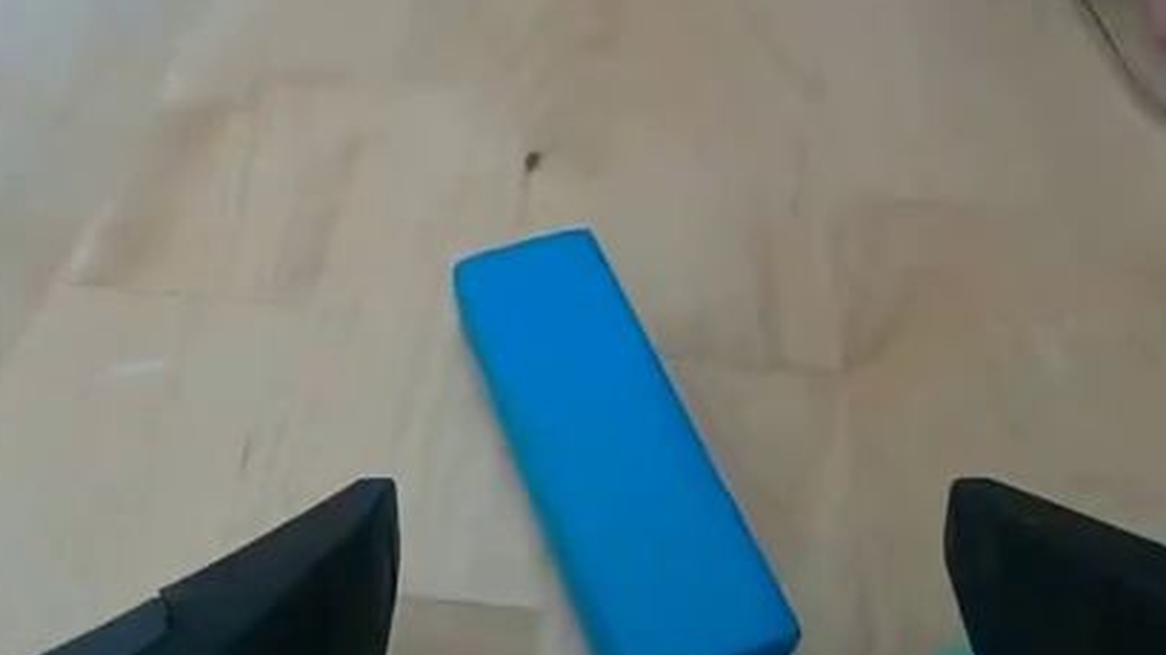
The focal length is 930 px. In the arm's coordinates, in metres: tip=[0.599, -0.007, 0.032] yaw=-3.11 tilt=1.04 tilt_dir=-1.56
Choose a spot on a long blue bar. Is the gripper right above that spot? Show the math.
Long blue bar: at (618, 470)
Where the gripper would land: (657, 585)
Gap right in the image ≈ -0.004 m
Gap up in the image ≈ 0.017 m
Image right, in the arm's axes = (cos(yaw), sin(yaw)) = (cos(-3.11), sin(-3.11)) = (-1.000, -0.032)
Image up, in the arm's axes = (-sin(yaw), cos(yaw)) = (0.032, -1.000)
Move = gap right × image right + gap up × image up = -0.004 × (-1.000, -0.032) + 0.017 × (0.032, -1.000) = (0.005, -0.017) m
Goal = tip + move = (0.599, -0.007) + (0.005, -0.017) = (0.604, -0.024) m
Length of the move = √(0.005² + (-0.017)²) = 0.018 m
Lined up (within 0.02 m)? 0.018 < 0.02, so yes
